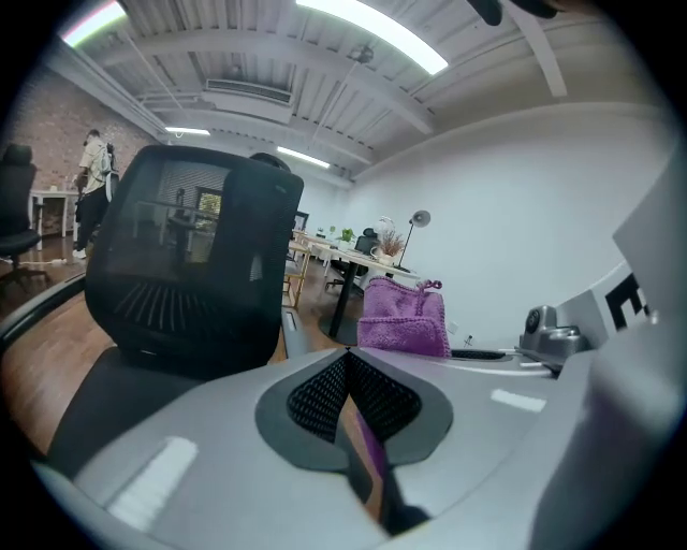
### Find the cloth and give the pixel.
(403, 317)

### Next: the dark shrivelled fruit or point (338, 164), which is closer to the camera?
This image doesn't seem to have a dark shrivelled fruit in it.

